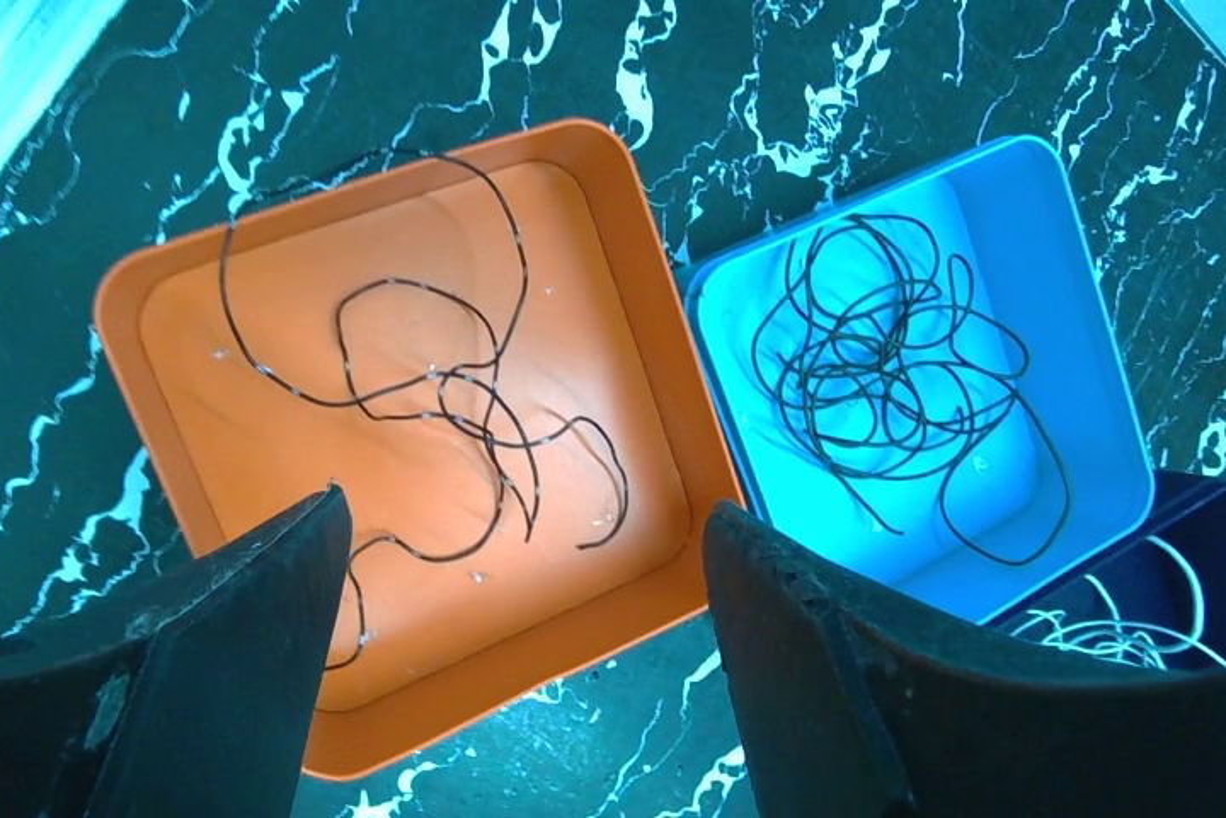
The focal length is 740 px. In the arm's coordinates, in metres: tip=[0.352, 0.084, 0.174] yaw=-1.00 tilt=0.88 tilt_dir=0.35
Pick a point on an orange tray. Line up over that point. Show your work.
Orange tray: pixel (498, 621)
Where the gripper would land: (426, 448)
Error right in the picture ≈ 0.030 m
Error up in the picture ≈ -0.074 m
Picture right, in the arm's axes = (cos(yaw), sin(yaw)) = (cos(-1.00), sin(-1.00)) = (0.540, -0.841)
Picture up, in the arm's axes = (-sin(yaw), cos(yaw)) = (0.841, 0.540)
Move = error right × picture right + error up × picture up = 0.030 × (0.540, -0.841) + (-0.074) × (0.841, 0.540) = (-0.046, -0.065) m
Target = tip + move = (0.352, 0.084) + (-0.046, -0.065) = (0.306, 0.019) m
Length of the move = √((-0.046)² + (-0.065)²) = 0.080 m
Lined up already (within 0.02 m)? 0.080 ≥ 0.02, so no
